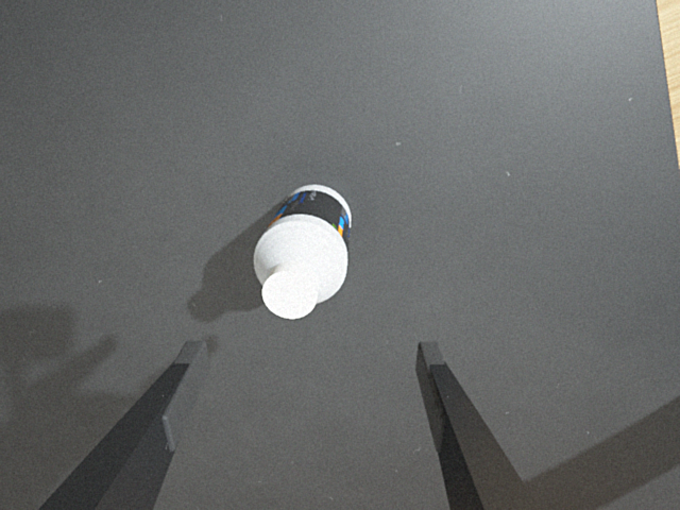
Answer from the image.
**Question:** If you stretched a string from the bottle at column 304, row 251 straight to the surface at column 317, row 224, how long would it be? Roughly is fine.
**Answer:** 2 centimetres

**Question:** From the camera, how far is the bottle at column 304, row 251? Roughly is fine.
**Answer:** 23 centimetres

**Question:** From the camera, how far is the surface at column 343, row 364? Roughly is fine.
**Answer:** 40 centimetres

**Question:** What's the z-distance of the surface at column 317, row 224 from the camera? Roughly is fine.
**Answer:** 24 centimetres

